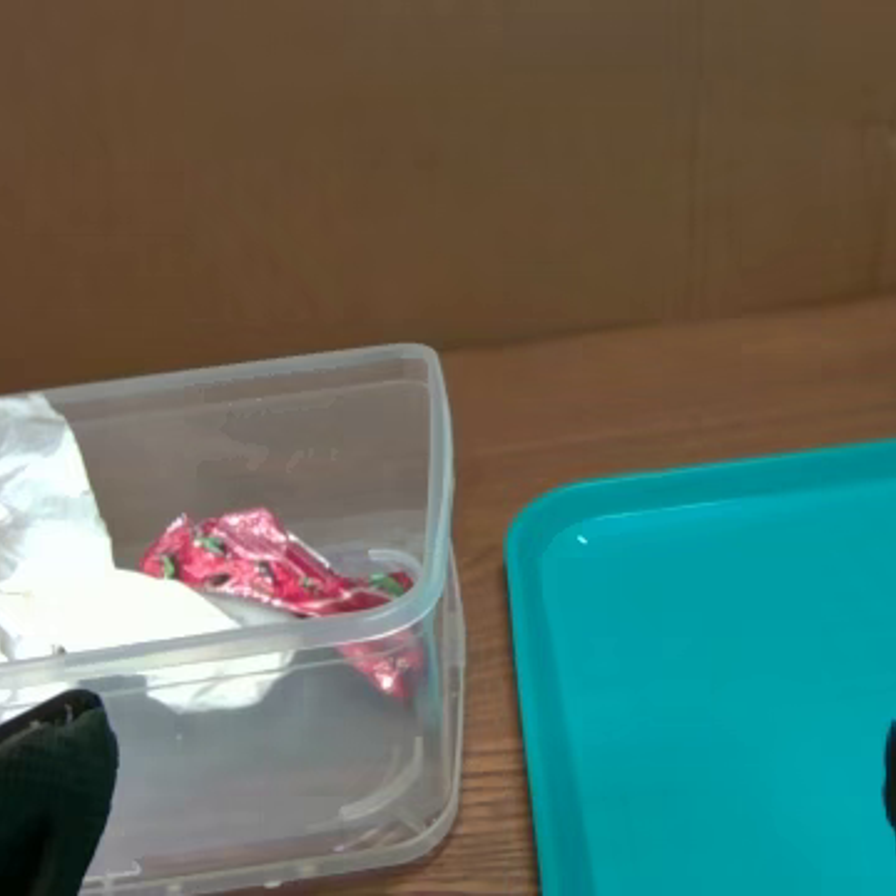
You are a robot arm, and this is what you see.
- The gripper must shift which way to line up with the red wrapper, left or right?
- Left
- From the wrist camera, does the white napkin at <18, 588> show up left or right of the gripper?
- Left
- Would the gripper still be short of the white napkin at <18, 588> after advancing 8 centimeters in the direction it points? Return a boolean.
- True
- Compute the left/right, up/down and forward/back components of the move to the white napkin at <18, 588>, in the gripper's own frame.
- 19.2 centimeters left / 11.7 centimeters down / 19.0 centimeters forward
